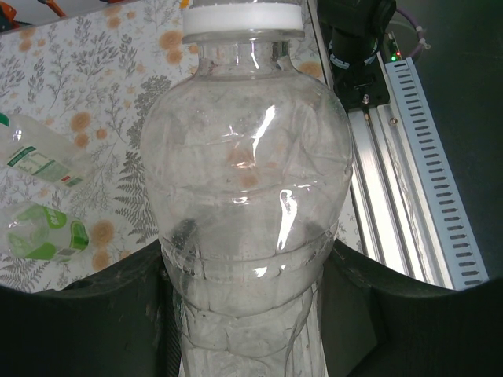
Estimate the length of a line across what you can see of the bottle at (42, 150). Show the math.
Real size ≈ 6.8 cm
Endpoints: (33, 175), (51, 130)
Apparent size = √((51 − 33)² + (175 − 130)²) = 48 px
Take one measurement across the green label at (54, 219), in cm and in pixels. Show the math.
Real size ≈ 2.7 cm
Endpoints: (45, 216), (65, 223)
Apparent size = √((65 − 45)² + (223 − 216)²) = 21 px
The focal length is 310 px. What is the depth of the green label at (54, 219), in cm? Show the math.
Distance from the camera = focal length × real size ÷ apparent size = 310 × 2.7 ÷ 21 = 39.9 cm
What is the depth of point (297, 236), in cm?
7.5
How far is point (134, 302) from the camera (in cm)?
7.4
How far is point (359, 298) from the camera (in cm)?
7.2
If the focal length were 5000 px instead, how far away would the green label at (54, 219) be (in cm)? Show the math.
Distance from the camera = focal length × real size ÷ apparent size = 5000 × 2.7 ÷ 21 = 642.9 cm
